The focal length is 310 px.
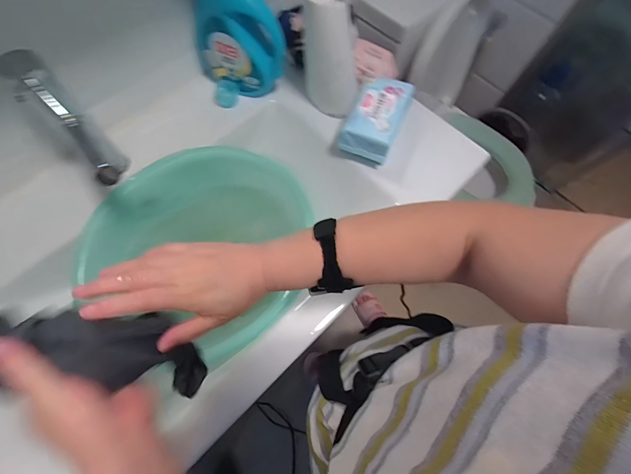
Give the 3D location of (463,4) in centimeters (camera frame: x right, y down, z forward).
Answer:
(34.6, -54.3, 72.9)

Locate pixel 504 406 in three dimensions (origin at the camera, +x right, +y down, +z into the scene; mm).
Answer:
(111, 100, 184)

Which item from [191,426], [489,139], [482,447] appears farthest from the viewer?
[489,139]

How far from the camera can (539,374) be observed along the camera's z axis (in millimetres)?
182

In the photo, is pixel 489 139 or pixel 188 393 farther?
pixel 489 139

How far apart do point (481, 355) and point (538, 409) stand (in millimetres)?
50

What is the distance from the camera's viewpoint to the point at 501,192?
122.0 cm

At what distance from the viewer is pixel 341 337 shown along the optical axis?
4.246 feet

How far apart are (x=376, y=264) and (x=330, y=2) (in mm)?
362

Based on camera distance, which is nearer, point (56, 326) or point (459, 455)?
point (459, 455)

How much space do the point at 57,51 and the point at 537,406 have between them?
710mm

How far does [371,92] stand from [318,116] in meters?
0.112

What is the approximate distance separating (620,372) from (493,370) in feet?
0.213

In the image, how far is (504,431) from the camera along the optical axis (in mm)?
175

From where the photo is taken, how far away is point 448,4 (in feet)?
2.394

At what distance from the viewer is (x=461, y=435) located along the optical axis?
194mm

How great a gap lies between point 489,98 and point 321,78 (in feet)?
4.028

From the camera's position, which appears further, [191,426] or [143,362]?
[191,426]

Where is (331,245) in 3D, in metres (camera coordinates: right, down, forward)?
(0.016, 0.009, 0.304)

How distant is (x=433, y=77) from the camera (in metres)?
1.113

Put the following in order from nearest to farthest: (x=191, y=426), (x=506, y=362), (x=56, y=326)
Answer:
(x=506, y=362) < (x=56, y=326) < (x=191, y=426)

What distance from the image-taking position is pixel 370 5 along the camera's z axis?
75.0 centimetres

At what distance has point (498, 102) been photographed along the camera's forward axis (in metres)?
1.390
